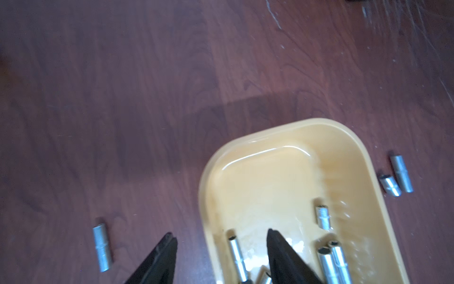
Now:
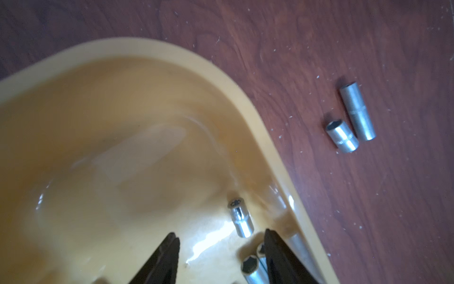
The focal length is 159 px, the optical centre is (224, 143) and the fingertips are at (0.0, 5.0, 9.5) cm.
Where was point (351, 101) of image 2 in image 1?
[397, 165]
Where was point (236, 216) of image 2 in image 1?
[321, 213]
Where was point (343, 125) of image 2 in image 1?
[391, 178]
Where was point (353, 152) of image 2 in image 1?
[396, 198]
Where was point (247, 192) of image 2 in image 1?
[332, 203]
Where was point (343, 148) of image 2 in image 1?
[390, 193]
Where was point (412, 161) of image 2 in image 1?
[437, 218]
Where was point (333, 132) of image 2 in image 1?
[383, 180]
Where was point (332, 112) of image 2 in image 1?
[383, 169]
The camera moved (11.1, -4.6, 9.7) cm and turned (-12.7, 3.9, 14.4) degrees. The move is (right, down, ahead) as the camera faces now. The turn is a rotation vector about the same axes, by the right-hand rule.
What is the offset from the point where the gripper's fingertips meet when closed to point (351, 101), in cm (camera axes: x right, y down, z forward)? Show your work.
Same point in image 1: (397, 165)
Lens distortion: small, but non-square pixels can throw off triangulation
Depth ≈ 12.9 cm
Right of the camera ≈ 10.3 cm
Down from the camera ≈ -3.2 cm
Offset = (right, down, depth) - fingertips = (10.3, -3.2, 12.9) - (0.0, 5.0, 9.5) = (10.3, -8.2, 3.4) cm
Would the fingertips close on that exact spot? no
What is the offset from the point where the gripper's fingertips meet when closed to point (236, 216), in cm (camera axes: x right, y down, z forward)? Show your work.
Same point in image 1: (321, 213)
Lens distortion: small
With the camera's turn undone = (321, 213) rotated by (12.7, -3.9, -14.4) degrees = (311, 151)
Parallax in x = 311 - 236 = 75 px
Pixels from centre = 311 - 224 = 87 px
Depth = (focal length × move right - pixels from centre × move ahead) / parallax = (159 × 11.1 - 87 × 9.7) / 75 = (1764.9 - 843.9) / 75 = 921 / 75 = 12.3 cm
Right of the camera ≈ 0.9 cm
Down from the camera ≈ 5.2 cm
Offset = (right, down, depth) - fingertips = (0.9, 5.2, 12.3) - (0.0, 5.0, 9.5) = (0.9, 0.2, 2.8) cm
Would the fingertips close on that exact spot? no
